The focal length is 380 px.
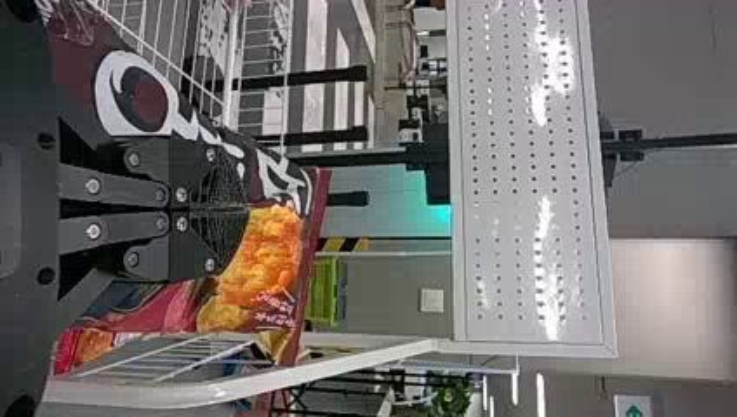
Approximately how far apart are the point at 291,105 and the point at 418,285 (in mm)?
1910

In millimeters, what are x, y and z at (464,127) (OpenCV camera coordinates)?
(126, -110, 523)

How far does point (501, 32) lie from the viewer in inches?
20.94

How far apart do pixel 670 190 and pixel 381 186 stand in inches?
72.53

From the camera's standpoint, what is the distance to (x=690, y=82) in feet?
7.279

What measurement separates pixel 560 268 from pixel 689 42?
104.60 inches

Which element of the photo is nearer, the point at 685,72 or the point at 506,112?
the point at 506,112

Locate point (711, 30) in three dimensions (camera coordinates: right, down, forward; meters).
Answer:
(1.885, -0.986, 2.098)

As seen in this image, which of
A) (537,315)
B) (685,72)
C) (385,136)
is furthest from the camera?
(385,136)

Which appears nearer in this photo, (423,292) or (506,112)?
(506,112)

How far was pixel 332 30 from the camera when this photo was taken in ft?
14.545

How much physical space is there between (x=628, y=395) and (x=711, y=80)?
2059 mm

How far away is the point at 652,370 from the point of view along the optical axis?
1.848 m

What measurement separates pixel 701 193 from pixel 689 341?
0.843 m

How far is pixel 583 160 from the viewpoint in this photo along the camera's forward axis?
0.492m

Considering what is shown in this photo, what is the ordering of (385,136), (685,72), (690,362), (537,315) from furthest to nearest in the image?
1. (385,136)
2. (685,72)
3. (690,362)
4. (537,315)

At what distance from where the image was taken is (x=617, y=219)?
2757 mm

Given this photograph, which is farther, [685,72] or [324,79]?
[685,72]

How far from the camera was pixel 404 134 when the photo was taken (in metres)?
9.736

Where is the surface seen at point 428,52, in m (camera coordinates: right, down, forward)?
(1.715, -4.870, 11.902)

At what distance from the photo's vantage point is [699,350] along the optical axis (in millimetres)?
1826

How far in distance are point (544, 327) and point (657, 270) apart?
1911mm

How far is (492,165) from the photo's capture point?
50.9 cm
